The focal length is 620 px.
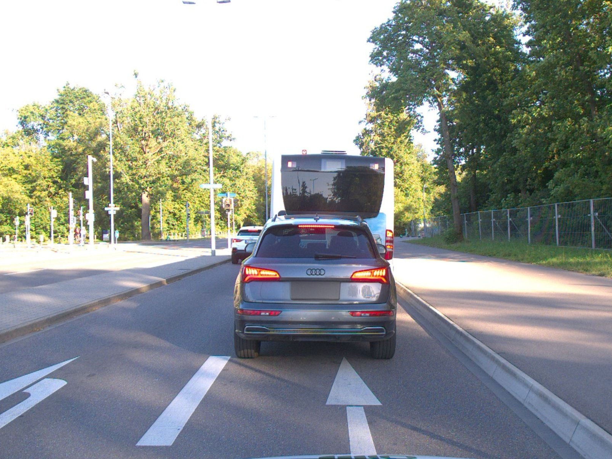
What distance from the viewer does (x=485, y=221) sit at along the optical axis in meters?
40.1

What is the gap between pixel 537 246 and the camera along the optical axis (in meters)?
26.0

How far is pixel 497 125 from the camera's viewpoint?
127 ft

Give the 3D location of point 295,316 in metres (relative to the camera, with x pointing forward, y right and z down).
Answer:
(6.46, -0.11, 0.87)

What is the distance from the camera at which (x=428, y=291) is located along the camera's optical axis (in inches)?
507

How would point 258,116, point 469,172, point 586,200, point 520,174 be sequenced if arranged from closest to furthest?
point 586,200 → point 520,174 → point 469,172 → point 258,116

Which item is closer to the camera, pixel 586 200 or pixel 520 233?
pixel 586 200

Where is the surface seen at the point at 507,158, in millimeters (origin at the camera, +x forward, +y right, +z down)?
(35461, 11735, -3954)

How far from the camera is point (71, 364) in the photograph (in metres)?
7.01

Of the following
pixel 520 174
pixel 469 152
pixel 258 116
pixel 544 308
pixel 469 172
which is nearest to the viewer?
pixel 544 308

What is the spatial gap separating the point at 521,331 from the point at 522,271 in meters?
9.63

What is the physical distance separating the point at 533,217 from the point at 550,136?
5.26m

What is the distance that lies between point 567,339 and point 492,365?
1194mm

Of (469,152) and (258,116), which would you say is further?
(258,116)

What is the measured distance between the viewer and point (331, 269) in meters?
6.55

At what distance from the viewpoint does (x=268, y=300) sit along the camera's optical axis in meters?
6.59

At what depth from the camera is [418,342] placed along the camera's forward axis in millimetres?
8259

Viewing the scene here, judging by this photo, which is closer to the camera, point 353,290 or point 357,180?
point 353,290

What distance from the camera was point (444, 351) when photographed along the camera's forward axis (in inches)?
302

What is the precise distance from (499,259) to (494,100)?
1843 centimetres

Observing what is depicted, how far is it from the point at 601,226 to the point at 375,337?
21.5 m

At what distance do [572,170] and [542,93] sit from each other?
26.6ft

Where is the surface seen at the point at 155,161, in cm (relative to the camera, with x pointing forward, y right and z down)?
(6913, -1664, -721)
